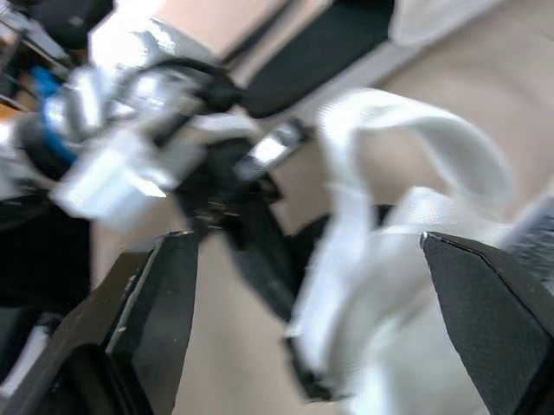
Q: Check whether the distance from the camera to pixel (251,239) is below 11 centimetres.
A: Nope
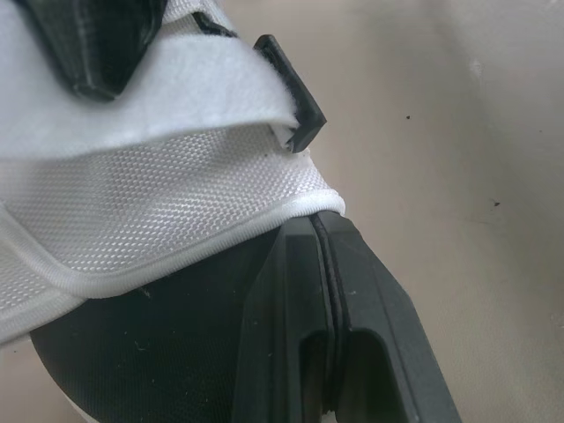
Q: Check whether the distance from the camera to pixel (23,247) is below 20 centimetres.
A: Yep
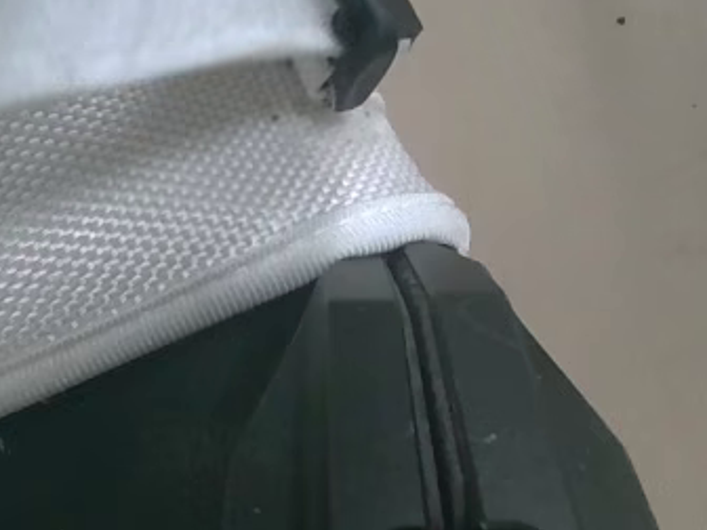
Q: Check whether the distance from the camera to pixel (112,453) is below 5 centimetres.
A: Nope
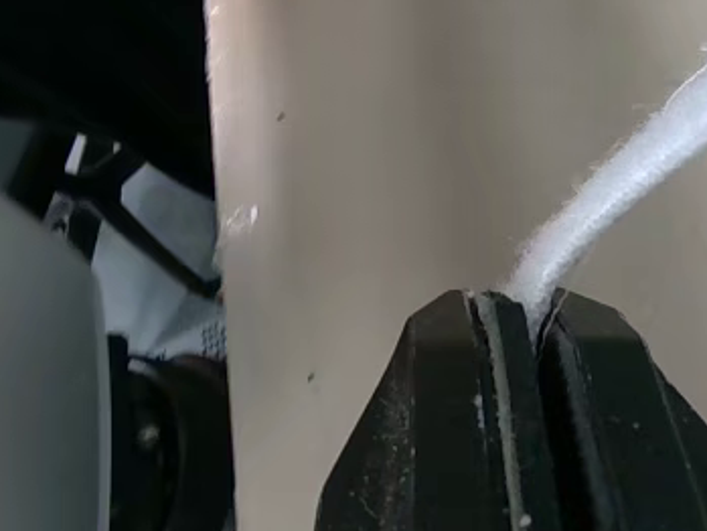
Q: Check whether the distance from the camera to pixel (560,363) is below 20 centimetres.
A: Yep
